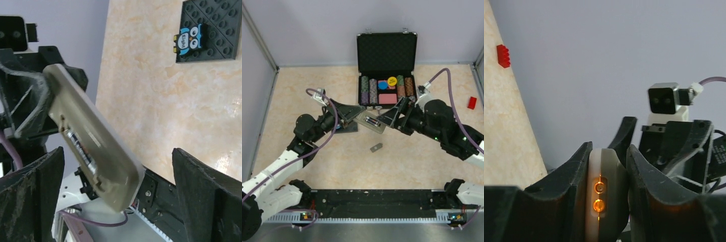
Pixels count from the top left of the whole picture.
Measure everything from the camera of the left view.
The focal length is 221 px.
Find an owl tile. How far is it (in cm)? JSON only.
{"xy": [189, 40], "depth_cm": 42.3}
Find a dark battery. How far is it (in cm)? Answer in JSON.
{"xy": [78, 144], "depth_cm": 15.7}
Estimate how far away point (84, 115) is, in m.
0.151
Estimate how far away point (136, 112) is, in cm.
59.6
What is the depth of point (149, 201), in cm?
53.8
